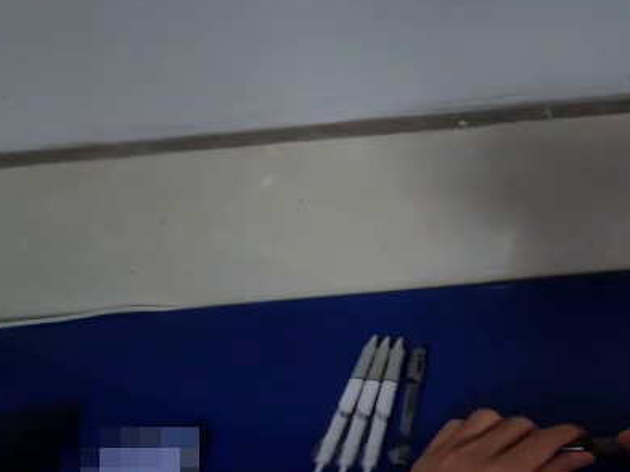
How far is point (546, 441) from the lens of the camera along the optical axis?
0.24m

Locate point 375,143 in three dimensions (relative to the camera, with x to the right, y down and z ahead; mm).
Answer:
(40, -78, 358)

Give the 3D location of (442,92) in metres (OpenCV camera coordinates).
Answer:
(0.078, -0.117, 0.338)

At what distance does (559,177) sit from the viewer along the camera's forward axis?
13.29 inches

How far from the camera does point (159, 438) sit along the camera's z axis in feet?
1.29

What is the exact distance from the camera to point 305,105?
37.2 centimetres

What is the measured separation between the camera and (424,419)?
0.34 metres

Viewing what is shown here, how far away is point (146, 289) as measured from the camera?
20.57 inches

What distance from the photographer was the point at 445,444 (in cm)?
26.0

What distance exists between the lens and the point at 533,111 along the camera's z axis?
320 millimetres

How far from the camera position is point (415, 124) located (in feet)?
1.14
